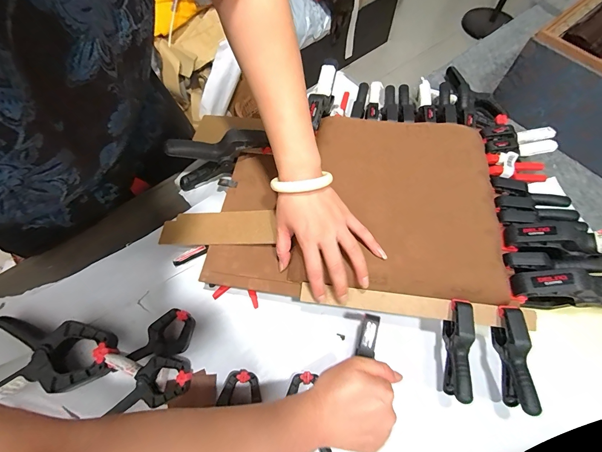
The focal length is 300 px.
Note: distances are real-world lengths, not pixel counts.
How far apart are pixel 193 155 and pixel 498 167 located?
48.4 cm

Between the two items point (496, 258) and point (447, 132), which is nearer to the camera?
point (496, 258)

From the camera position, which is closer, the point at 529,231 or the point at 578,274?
the point at 578,274

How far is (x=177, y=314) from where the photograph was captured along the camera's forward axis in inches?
17.02

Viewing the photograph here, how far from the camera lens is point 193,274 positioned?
488 millimetres

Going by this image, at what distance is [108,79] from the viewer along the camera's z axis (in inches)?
9.24

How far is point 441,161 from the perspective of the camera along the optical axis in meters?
0.463

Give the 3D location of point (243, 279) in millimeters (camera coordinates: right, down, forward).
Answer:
(-81, 75, 431)

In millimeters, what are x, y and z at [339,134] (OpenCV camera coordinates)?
(64, -153, 508)

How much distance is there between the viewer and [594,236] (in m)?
0.390

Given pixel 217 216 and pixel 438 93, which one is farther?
pixel 438 93

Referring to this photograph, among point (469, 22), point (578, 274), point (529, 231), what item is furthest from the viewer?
point (469, 22)

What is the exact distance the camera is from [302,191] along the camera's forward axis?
0.385 meters

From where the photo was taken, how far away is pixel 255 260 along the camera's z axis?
1.451 ft

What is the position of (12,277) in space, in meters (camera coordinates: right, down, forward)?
(-0.466, 0.084, 0.490)

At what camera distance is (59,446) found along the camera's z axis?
0.213 metres

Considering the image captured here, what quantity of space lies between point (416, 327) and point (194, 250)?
1.180 ft

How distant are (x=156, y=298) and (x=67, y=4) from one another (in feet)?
1.267

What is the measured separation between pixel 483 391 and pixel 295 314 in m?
0.274

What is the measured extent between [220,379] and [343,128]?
429 mm

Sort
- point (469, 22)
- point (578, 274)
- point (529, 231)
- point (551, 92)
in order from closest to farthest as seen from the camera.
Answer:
point (578, 274) → point (529, 231) → point (551, 92) → point (469, 22)

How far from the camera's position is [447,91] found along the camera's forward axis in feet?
1.854

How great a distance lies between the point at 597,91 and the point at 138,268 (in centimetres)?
79.9
